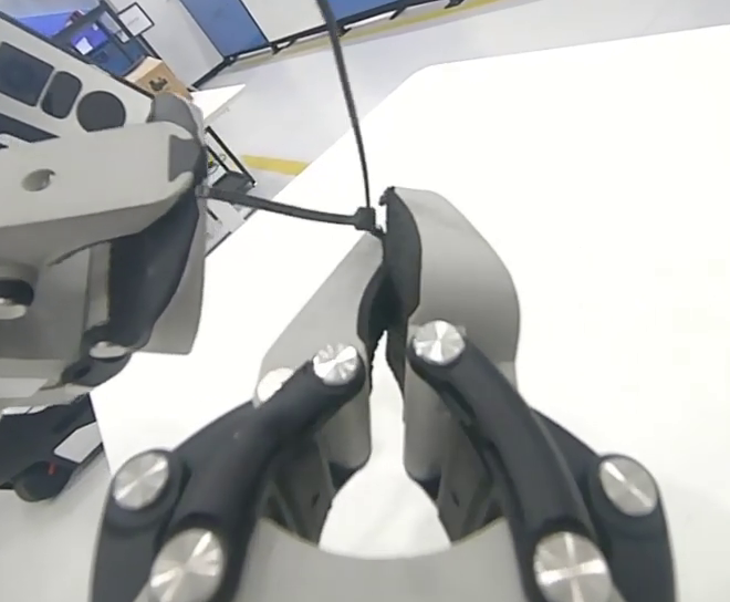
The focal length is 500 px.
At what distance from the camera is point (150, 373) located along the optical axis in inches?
19.95

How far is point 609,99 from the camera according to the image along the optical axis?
1.240ft

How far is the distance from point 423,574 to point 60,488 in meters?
1.97

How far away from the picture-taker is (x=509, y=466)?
0.07 meters

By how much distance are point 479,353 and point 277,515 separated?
4.0 cm

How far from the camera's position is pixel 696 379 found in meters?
0.22

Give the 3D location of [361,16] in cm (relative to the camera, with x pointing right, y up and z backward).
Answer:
(-2.9, 228.8, -364.1)

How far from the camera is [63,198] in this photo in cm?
10.7

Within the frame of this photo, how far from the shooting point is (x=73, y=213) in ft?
0.35

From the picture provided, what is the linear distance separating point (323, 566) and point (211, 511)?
0.02m

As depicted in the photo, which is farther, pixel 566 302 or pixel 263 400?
pixel 566 302

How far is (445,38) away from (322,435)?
3.01 meters

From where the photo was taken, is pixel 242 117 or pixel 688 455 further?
pixel 242 117

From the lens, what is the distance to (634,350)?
0.807 feet

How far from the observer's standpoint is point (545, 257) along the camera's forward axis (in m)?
0.32

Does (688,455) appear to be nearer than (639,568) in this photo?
No

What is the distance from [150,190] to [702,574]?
8.81 inches

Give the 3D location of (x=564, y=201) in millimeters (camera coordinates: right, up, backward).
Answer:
(146, 73, -338)

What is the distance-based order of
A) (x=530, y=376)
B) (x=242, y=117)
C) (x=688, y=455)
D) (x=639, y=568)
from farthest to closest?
(x=242, y=117)
(x=530, y=376)
(x=688, y=455)
(x=639, y=568)

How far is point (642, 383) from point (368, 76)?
299.8 centimetres

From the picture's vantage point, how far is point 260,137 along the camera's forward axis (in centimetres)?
312.6

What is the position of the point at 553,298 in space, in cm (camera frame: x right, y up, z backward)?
(11.7, 0.3, -29.5)

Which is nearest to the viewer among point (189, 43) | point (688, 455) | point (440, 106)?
point (688, 455)
